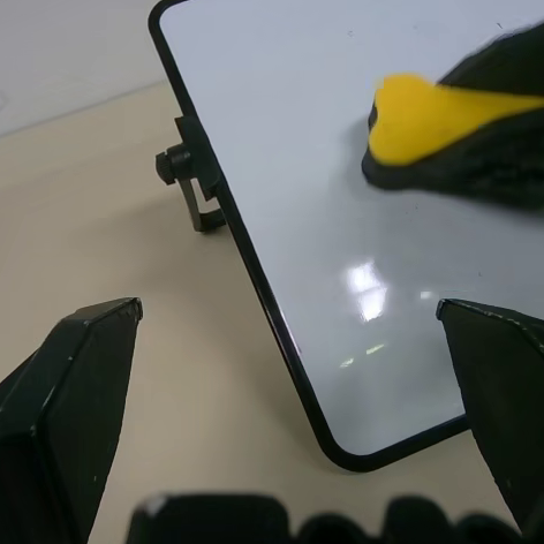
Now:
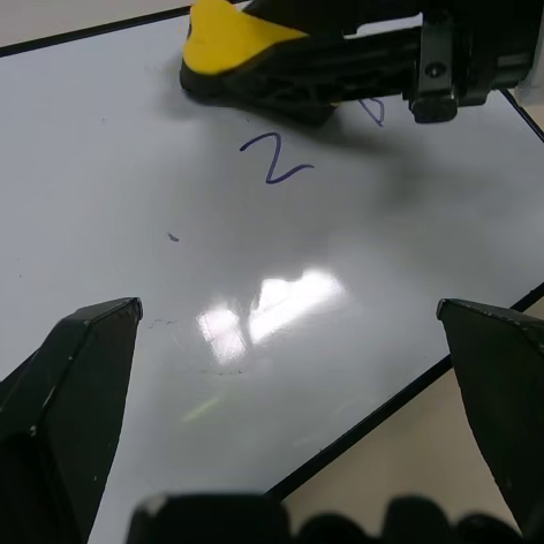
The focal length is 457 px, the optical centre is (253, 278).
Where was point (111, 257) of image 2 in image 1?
[357, 161]
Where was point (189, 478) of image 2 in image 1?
[425, 371]
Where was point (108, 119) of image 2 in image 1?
[356, 30]
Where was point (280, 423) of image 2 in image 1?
hidden
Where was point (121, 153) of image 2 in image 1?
[367, 64]
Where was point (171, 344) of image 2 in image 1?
[412, 247]
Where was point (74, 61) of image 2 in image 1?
out of view
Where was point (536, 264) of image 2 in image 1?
out of view
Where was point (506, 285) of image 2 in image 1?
out of view
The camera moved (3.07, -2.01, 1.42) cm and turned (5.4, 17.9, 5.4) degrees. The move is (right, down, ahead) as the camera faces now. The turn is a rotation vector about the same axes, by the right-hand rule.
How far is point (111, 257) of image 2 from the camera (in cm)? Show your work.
Same point in image 1: (357, 161)
Lens distortion: small
With the camera's turn undone = (357, 161) rotated by (-5.4, -17.9, -5.4) degrees = (203, 206)
Shift in x = 203 - 111 = 92 px
Pixels from centre = 203 - 253 = -50 px
Depth = (focal length * move right - pixels from centre * move ahead) / shift = (457 * 3.07 - (-50) * 1.42) / 92 = (1402.99 - (-71)) / 92 = 1473.99 / 92 = 16.0 cm
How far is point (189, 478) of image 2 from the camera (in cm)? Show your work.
Same point in image 1: (425, 371)
Lens distortion: small
With the camera's turn undone = (425, 371) rotated by (-5.4, -17.9, -5.4) degrees = (286, 400)
Shift in x = 286 - 189 = 97 px
Pixels from centre = 286 - 253 = 33 px
Depth = (focal length * move right - pixels from centre * move ahead) / shift = (457 * 3.07 - 33 * 1.42) / 97 = (1402.99 - 46.86) / 97 = 1356.13 / 97 = 14.0 cm
